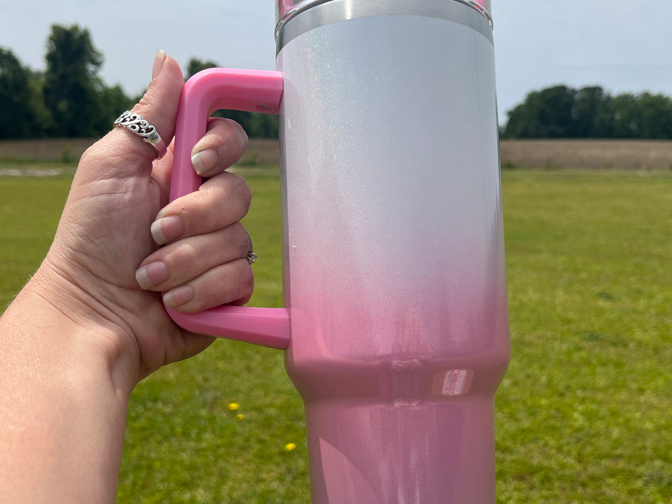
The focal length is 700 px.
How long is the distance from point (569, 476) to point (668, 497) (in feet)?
1.73

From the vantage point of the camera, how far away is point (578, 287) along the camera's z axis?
920cm

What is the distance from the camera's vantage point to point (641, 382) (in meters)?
5.47

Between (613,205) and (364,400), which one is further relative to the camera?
(613,205)

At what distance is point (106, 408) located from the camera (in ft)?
3.65

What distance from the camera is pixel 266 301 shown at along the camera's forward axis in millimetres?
8419

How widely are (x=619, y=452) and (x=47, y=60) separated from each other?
69.2 m

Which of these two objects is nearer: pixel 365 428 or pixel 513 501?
pixel 365 428

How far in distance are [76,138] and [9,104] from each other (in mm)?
12909

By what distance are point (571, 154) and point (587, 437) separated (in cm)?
3544

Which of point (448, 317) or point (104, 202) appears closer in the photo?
point (448, 317)

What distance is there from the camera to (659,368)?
5.81 m

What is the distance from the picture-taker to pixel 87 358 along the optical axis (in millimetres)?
1165

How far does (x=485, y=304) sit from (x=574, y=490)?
325cm

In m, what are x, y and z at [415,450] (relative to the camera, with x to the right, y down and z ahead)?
(0.11, 0.28, 0.98)

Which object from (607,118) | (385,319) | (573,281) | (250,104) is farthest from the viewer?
(607,118)

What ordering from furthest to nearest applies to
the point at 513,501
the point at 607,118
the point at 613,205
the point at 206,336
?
the point at 607,118 → the point at 613,205 → the point at 513,501 → the point at 206,336

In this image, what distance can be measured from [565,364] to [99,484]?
5.48 m

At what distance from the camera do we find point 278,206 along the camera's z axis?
1964 centimetres

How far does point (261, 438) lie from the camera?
14.9 feet

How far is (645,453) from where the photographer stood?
4.23 m

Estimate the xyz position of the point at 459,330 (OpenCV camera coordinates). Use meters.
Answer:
(0.17, 0.11, 0.97)

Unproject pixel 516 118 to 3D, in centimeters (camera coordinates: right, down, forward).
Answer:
(1959, -1444, 7642)
